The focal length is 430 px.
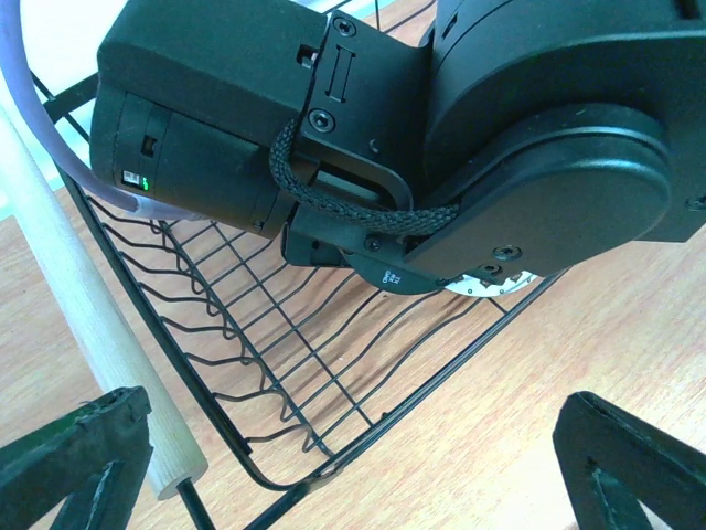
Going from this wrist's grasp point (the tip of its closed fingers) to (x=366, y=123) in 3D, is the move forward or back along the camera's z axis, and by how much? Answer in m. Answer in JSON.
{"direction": "forward", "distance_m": 0.020}

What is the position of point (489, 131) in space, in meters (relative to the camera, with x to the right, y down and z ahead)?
(0.028, -0.026, 0.085)

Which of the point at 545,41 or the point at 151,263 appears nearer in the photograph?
the point at 545,41

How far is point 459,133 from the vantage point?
0.087m

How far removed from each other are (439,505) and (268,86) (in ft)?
0.986

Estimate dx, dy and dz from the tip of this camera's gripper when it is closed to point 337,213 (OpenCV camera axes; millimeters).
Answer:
(-4, -47, 20)

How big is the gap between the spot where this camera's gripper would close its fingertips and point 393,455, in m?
0.249

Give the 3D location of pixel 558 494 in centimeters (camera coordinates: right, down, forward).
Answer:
(14.5, 16.1, 29.7)

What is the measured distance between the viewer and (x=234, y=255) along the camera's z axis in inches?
15.80

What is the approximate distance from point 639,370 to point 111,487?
0.368 metres

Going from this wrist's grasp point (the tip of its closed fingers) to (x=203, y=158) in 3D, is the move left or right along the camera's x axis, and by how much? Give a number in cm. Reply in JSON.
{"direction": "left", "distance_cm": 4.2}

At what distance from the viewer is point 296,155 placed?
113mm

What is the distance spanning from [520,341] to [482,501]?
122mm

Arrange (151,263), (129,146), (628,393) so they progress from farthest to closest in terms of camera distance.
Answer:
(151,263), (628,393), (129,146)

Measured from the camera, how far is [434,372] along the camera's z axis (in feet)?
1.122

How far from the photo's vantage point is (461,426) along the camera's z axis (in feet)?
1.058

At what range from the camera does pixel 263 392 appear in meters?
0.343

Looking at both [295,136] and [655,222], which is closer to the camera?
[655,222]

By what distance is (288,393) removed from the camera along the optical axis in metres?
0.343

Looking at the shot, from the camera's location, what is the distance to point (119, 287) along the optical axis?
15.69 inches

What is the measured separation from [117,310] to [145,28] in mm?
113

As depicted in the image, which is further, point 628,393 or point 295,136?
point 628,393

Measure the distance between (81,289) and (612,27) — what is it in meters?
0.187

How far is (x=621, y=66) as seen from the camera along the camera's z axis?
0.225ft

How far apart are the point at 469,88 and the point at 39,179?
213 millimetres

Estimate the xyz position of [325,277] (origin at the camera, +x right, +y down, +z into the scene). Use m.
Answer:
(-0.021, 0.014, 0.386)

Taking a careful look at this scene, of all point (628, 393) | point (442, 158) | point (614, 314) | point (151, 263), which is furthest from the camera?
point (151, 263)
